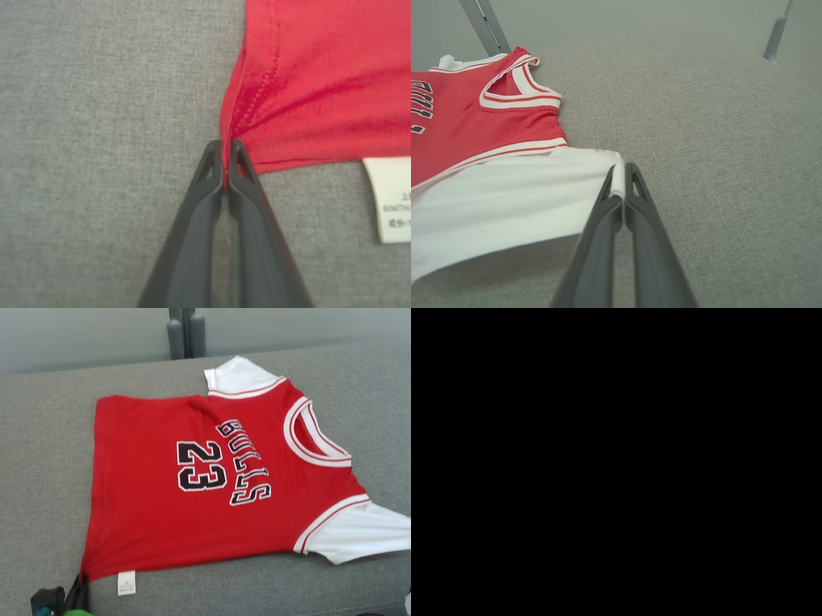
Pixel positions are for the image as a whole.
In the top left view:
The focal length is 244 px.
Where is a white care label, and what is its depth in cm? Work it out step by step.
Location: (403, 199)
Endpoints: (398, 157), (409, 242)
Size in pixels = √((409 − 398)² + (242 − 157)²) = 86 px
Actual size ≈ 3.3 cm
Depth = focal length × actual size / size in pixels = 244 × 3.3 / 86 = 9.4 cm
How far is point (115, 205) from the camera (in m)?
0.090
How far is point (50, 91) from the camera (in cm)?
10.8
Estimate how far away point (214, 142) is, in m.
0.098
